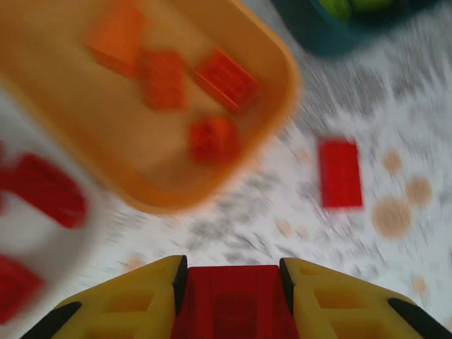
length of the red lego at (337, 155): 6.0 cm
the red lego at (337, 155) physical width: 3.3 cm
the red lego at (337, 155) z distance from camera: 24.5 cm
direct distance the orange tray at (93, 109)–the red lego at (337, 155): 22.2 cm
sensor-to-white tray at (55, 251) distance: 22.5 cm
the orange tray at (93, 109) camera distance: 24.4 cm
